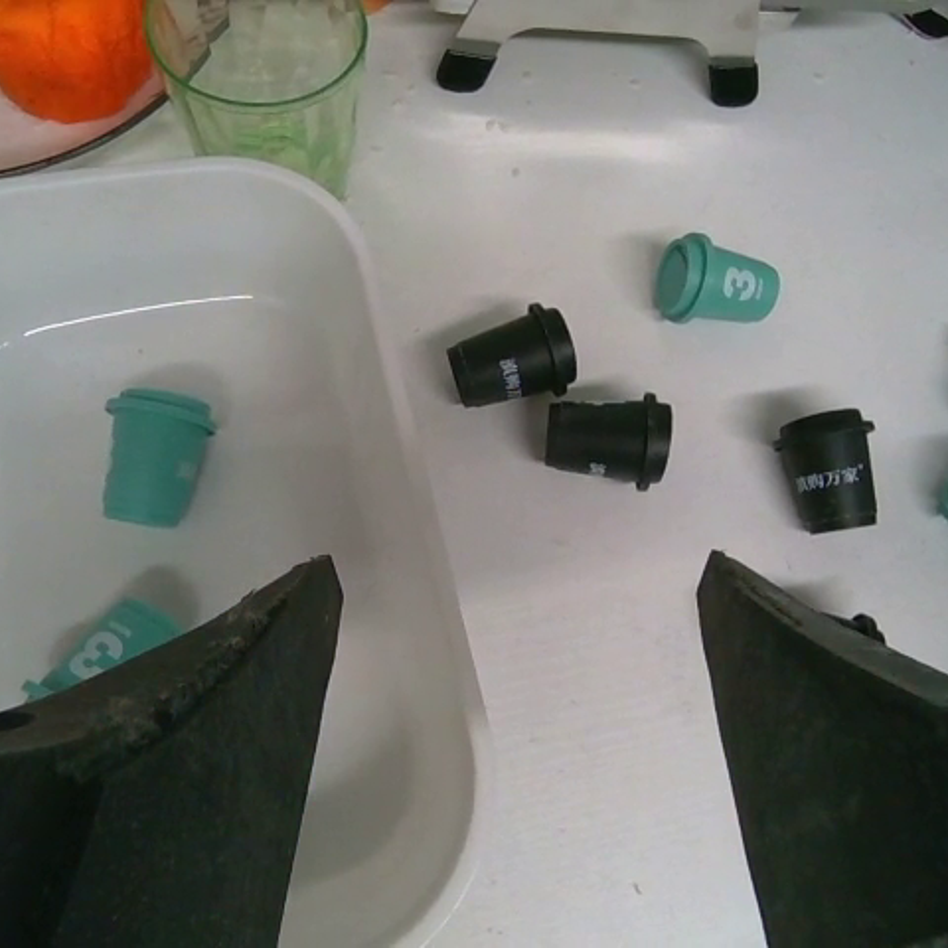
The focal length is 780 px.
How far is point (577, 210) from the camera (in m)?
0.340
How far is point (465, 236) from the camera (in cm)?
32.8
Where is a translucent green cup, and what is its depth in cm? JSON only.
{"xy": [261, 74], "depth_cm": 30.5}
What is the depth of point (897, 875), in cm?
7.6
